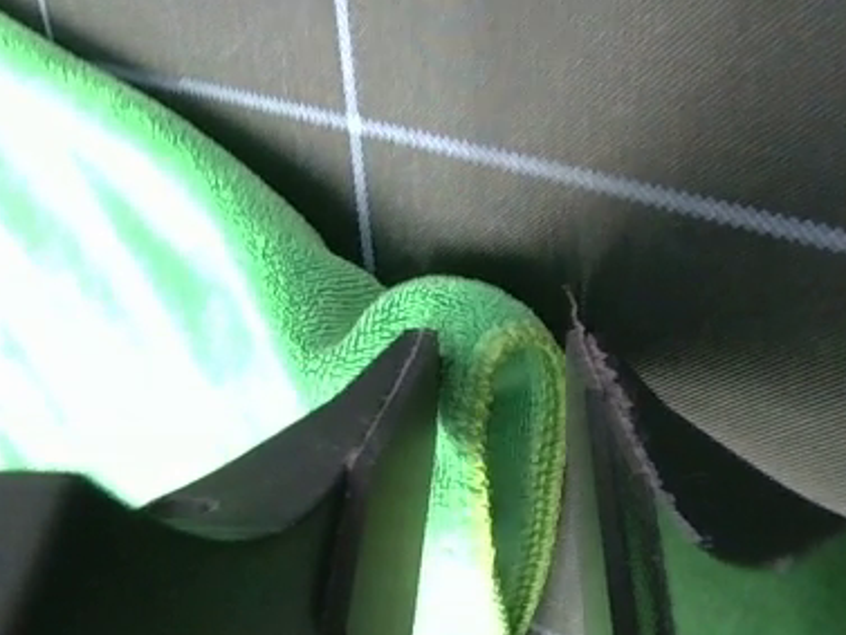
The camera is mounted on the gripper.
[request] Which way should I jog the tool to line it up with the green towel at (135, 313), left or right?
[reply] Left.
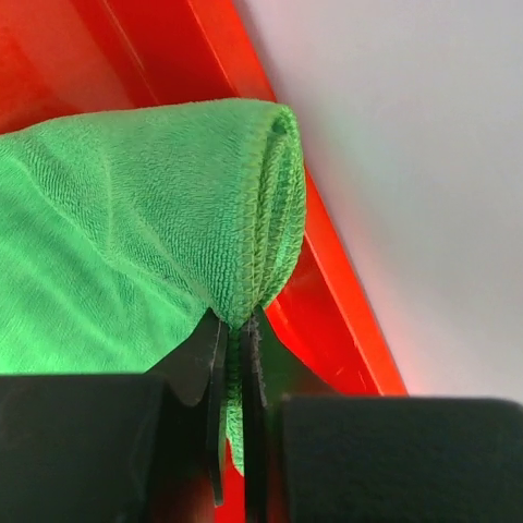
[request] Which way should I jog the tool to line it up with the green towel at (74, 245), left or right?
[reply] Left.
